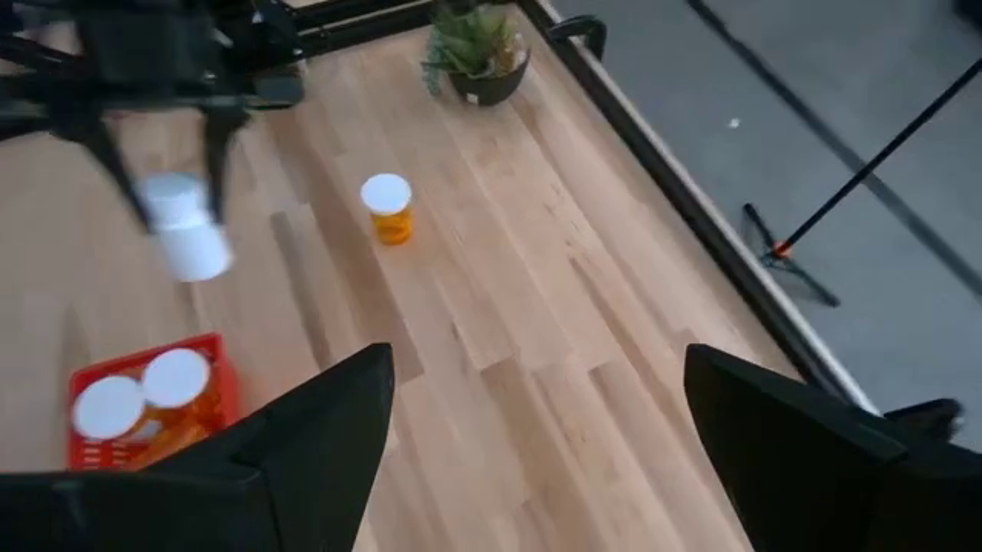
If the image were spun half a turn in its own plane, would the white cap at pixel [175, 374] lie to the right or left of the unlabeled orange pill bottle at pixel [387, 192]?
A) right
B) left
A) right
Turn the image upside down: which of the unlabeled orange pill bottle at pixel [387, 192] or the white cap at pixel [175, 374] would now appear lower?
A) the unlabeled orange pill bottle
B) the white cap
A) the unlabeled orange pill bottle
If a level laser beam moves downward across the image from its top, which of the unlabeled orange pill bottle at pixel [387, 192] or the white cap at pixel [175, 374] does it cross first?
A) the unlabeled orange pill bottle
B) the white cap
A) the unlabeled orange pill bottle
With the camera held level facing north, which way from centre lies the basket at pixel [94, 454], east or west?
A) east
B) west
B) west
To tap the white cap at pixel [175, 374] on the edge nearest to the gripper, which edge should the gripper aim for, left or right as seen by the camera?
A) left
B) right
B) right
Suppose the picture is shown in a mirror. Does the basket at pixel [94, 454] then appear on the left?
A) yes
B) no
B) no
